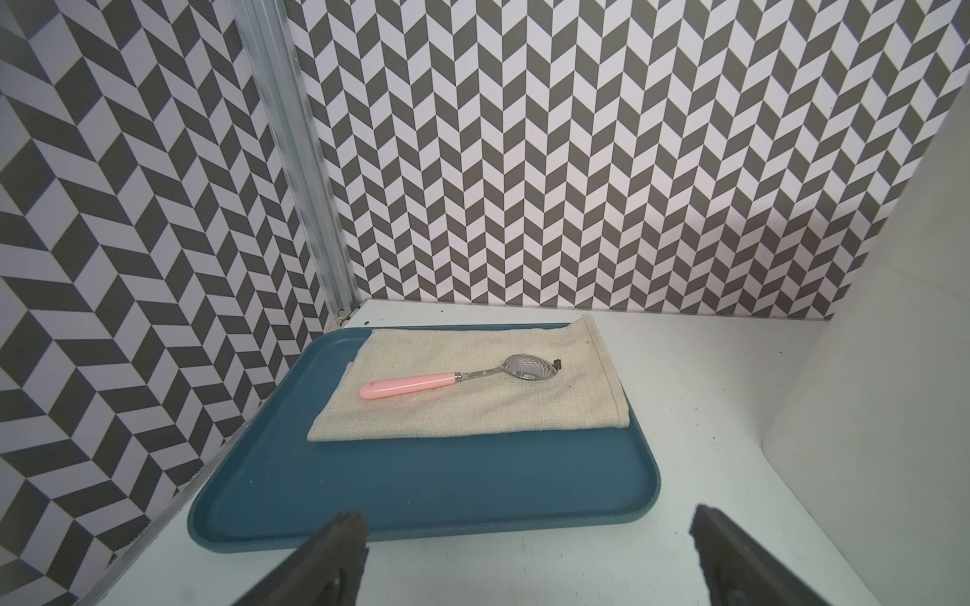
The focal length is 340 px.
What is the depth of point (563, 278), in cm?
49.4
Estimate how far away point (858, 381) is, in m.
0.199
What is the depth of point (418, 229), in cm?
46.9
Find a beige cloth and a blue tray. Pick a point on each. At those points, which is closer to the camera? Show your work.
Beige cloth: at (500, 402), depth: about 29.6 cm
Blue tray: at (429, 487), depth: about 24.5 cm
Compare the depths: 24.5 < 29.6
Closer: blue tray
